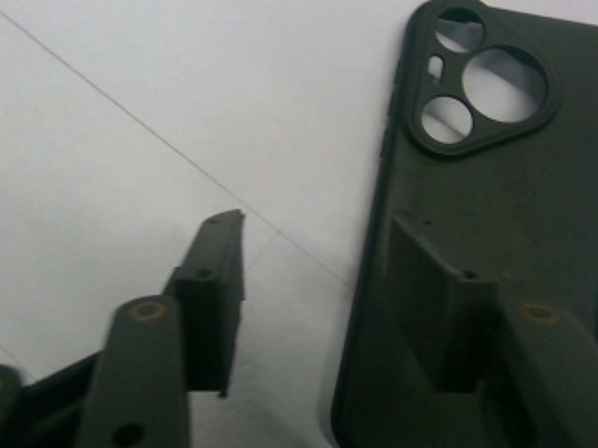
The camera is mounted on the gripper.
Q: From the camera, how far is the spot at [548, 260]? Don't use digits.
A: Five inches.
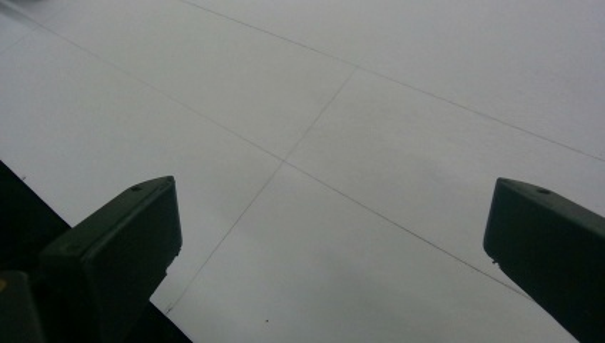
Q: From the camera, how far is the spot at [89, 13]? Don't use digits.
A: Twelve inches.
